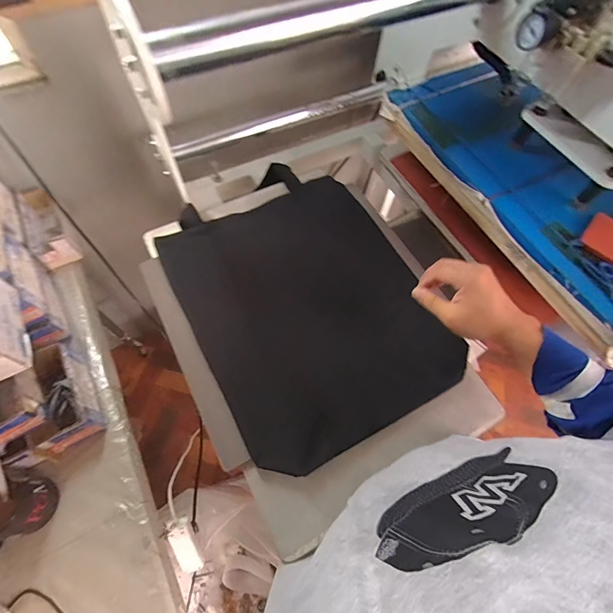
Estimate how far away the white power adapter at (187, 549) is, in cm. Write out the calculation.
Endpoints: (174, 519), (195, 573)
Physical size ≈ 10.8 cm
Apparent size = √((195 − 174)² + (573 − 519)²) = 58 px
Focal length ≈ 340 px
Distance from the camera = focal length × physical size ÷ apparent size = 340 × 10.8 ÷ 58 = 63.3 cm
